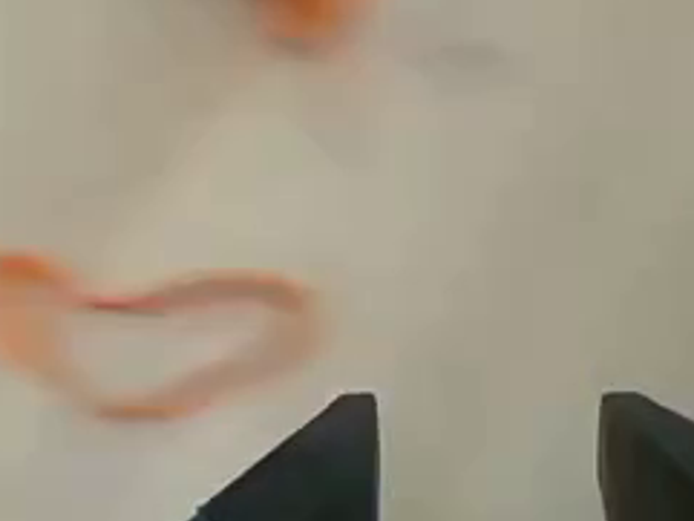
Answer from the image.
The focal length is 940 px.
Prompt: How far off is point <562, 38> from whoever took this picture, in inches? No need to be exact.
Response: 10 in

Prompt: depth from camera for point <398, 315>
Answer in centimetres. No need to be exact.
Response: 22 cm

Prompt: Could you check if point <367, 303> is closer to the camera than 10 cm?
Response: no

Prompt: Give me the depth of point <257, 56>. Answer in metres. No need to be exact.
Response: 0.24 m

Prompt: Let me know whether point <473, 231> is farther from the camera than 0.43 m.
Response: no

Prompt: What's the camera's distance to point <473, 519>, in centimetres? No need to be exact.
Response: 20 cm

